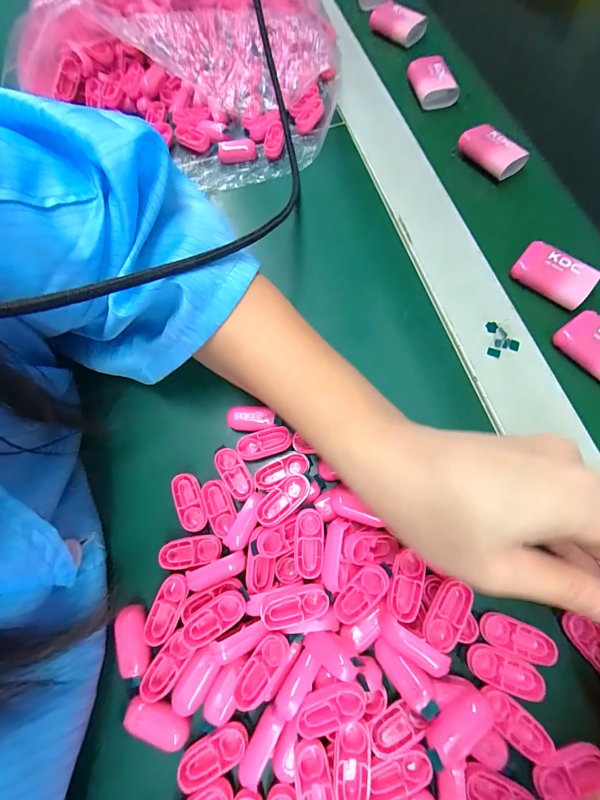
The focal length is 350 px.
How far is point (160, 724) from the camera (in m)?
0.168
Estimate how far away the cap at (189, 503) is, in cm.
20.8
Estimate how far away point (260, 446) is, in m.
0.212
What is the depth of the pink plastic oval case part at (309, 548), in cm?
18.7
